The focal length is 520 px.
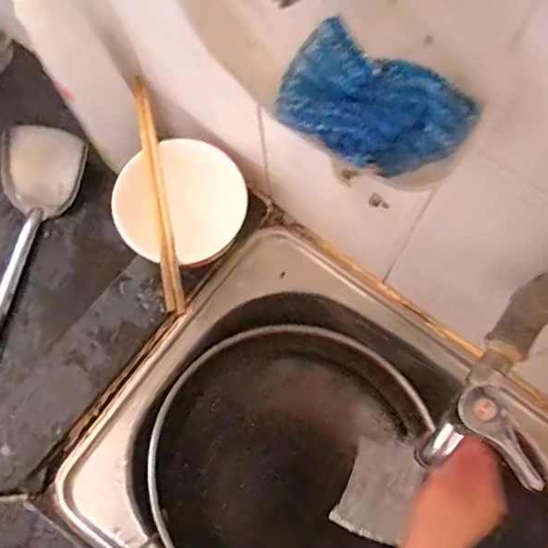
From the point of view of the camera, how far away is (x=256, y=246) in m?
0.575

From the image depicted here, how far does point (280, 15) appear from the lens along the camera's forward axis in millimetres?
247

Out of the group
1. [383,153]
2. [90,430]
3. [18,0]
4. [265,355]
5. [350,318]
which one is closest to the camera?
[383,153]

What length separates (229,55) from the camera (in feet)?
0.793

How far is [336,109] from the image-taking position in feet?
0.782

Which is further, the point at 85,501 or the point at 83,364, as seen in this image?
the point at 85,501

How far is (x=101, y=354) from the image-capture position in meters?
0.538

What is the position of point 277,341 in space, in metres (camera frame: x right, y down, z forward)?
(0.005, 0.085, 0.642)

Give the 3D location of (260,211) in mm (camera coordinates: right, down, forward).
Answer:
(-14, -66, 577)

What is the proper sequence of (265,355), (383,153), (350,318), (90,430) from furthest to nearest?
(265,355)
(350,318)
(90,430)
(383,153)

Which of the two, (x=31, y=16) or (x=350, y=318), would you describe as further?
(x=350, y=318)

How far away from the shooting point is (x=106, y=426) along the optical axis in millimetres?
528

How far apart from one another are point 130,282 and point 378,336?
0.900 ft

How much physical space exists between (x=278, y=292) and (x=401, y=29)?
1.163 feet

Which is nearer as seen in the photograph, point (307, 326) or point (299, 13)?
point (299, 13)

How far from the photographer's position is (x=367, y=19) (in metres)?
0.250

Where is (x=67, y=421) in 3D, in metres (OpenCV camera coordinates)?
(-0.209, 0.150, 0.522)

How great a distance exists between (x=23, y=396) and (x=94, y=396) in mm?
73

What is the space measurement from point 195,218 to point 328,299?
17.0 centimetres

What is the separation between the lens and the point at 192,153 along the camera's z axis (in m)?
0.518

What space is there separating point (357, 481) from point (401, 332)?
0.638 feet

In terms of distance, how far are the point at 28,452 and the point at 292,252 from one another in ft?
1.104

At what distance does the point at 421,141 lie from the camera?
0.804 feet
